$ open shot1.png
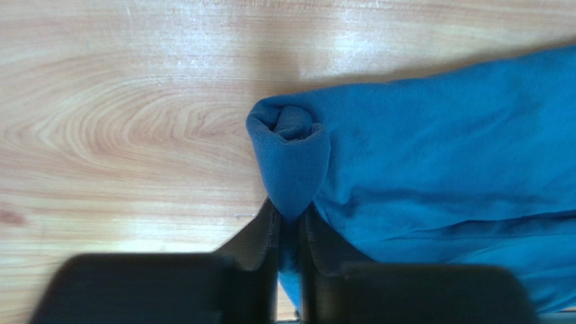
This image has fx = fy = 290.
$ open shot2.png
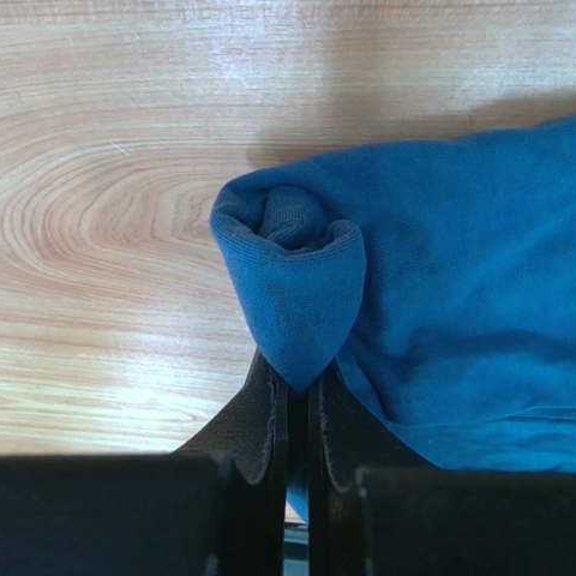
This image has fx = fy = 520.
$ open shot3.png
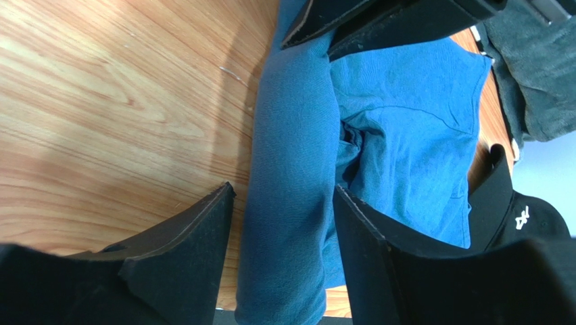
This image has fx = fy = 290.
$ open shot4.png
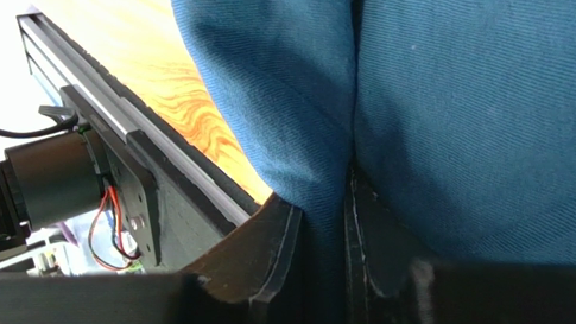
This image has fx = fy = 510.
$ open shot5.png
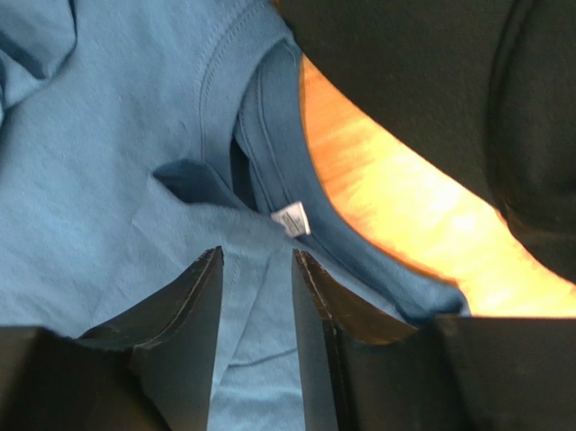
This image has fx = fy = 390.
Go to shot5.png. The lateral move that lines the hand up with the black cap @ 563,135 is nine centimetres right.
